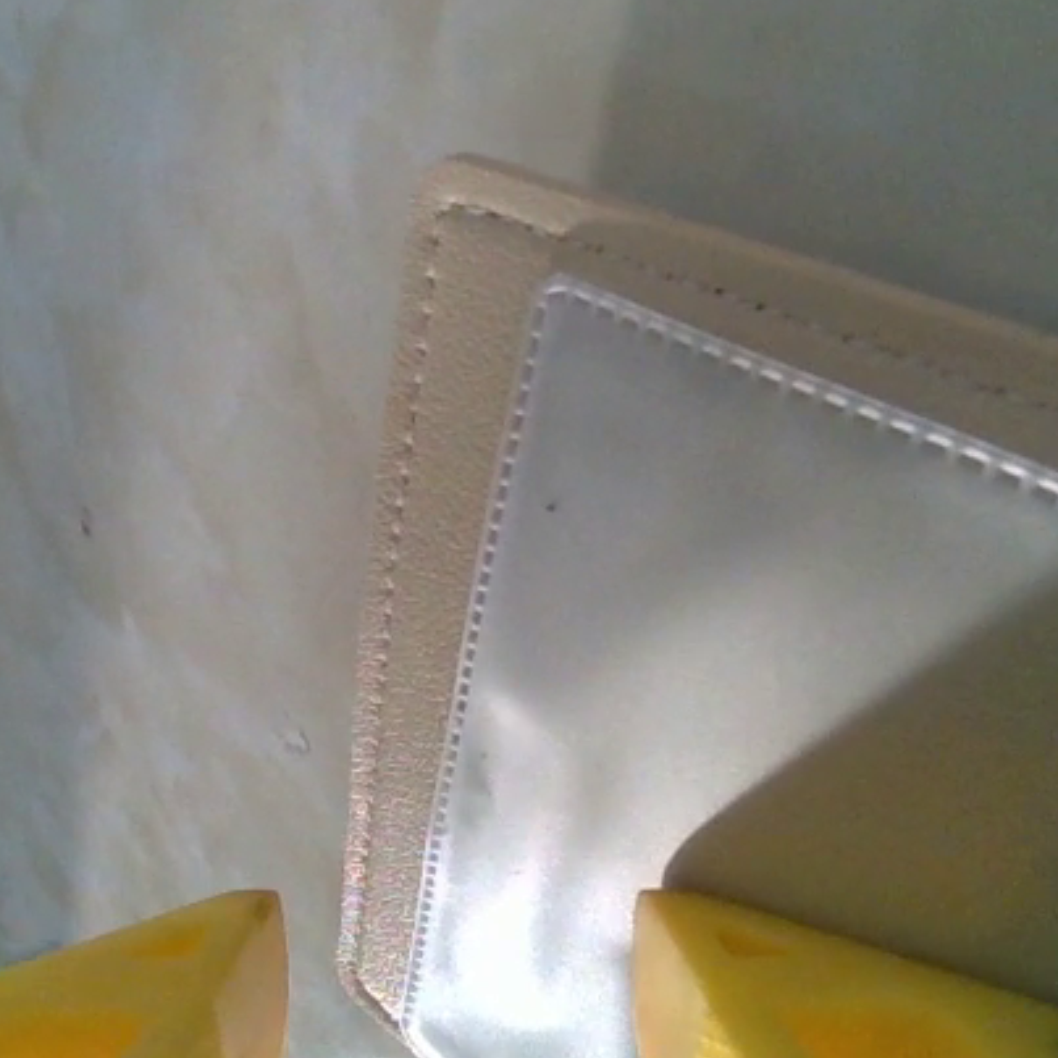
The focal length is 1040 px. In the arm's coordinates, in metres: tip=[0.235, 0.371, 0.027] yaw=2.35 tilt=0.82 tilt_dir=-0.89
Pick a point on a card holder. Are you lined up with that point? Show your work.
Card holder: pixel (773, 594)
Where the gripper would land if it went straight down: (564, 872)
Gap right in the picture ≈ 0.019 m
Gap up in the picture ≈ 0.036 m
Picture right, in the arm's axes = (cos(yaw), sin(yaw)) = (cos(2.35), sin(2.35)) = (-0.703, 0.711)
Picture up, in the arm's axes = (-sin(yaw), cos(yaw)) = (-0.711, -0.703)
Move = gap right * picture right + gap up * picture up = 0.019 * (-0.703, 0.711) + 0.036 * (-0.711, -0.703) = (-0.039, -0.012) m
New position = tip + move = (0.235, 0.371) + (-0.039, -0.012) = (0.196, 0.359) m
Distance to move = sqrt((-0.039)^2 + (-0.012)^2) = 0.041 m
Lined up (within 0.02 m)? 0.041 >= 0.02, so no
